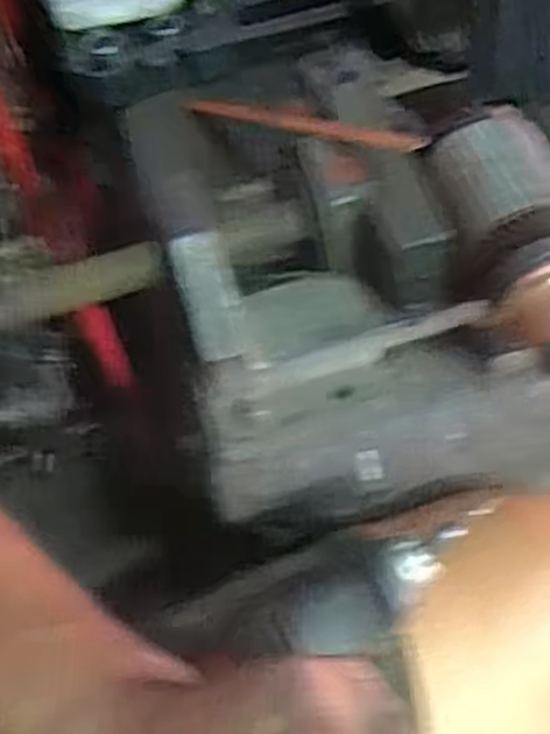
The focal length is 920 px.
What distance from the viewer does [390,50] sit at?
68.2cm

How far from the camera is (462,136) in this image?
473mm

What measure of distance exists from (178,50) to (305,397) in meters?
0.320

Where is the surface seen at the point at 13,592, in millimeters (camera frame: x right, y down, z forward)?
(-102, 88, 391)

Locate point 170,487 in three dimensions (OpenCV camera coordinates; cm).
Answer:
(-10.7, 12.5, 101.5)

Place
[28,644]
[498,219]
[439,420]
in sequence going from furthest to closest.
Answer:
[439,420] → [498,219] → [28,644]

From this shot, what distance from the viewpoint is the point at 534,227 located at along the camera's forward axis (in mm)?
435

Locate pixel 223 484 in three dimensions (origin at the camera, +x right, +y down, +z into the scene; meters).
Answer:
(-0.026, 0.061, 0.505)

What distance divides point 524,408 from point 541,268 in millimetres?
109

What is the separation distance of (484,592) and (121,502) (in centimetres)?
63.5

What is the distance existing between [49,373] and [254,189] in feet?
1.556

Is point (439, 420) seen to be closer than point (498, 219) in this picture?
No

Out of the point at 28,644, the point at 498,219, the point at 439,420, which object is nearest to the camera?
the point at 28,644

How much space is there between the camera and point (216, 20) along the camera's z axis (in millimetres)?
686

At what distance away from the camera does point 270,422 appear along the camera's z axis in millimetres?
495

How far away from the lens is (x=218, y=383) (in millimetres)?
496

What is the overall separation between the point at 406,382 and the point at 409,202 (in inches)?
4.03

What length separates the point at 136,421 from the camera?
3.269ft

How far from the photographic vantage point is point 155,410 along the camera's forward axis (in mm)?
992

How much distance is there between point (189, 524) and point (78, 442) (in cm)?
14.6

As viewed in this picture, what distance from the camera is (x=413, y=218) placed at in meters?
0.463
